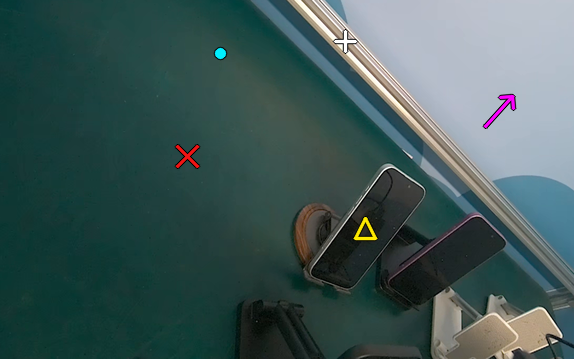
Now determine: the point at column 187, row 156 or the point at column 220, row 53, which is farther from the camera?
The point at column 220, row 53.
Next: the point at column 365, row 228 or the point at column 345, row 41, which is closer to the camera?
The point at column 365, row 228.
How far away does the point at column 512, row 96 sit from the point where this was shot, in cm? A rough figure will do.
52 centimetres.
